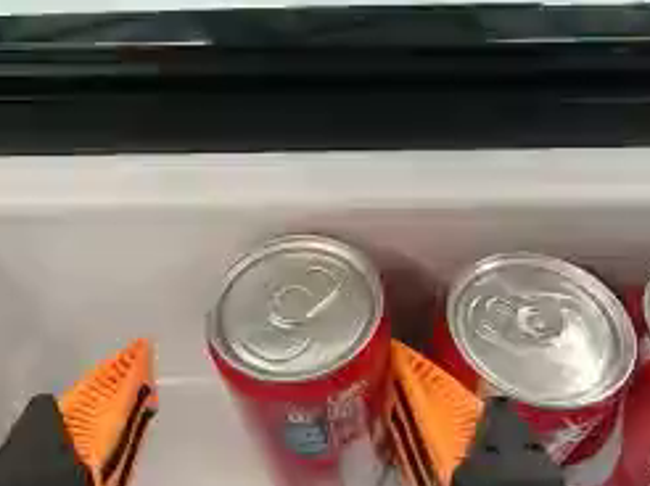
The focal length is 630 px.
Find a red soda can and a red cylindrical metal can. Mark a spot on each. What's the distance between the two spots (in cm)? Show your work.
Red soda can: pixel (535, 331), depth ~ 19.0 cm
Red cylindrical metal can: pixel (299, 326), depth ~ 18.1 cm
Offset in the image plane ~ 7.1 cm
Depth offset = 19.0 - 18.1 = 0.9 cm
Straight-line distance = sqrt(offset in the image plane**2 + depth offset**2) = sqrt(7.1**2 + 0.9**2) = 7.2 cm
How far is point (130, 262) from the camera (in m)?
0.221
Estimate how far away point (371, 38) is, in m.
0.170
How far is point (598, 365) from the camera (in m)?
0.182
